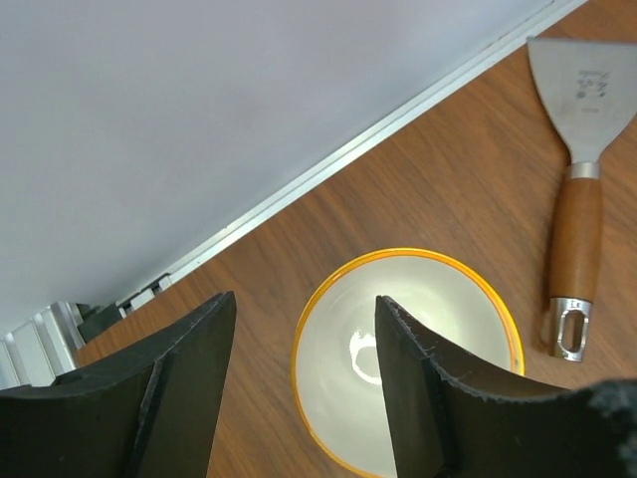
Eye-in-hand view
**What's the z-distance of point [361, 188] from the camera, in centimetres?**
28.3 centimetres

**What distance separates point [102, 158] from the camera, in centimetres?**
20.9 centimetres

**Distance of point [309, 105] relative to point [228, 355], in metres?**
0.185 metres

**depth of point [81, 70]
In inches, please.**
6.4 inches

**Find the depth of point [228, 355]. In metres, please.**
0.139 metres

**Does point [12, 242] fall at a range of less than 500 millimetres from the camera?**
Yep

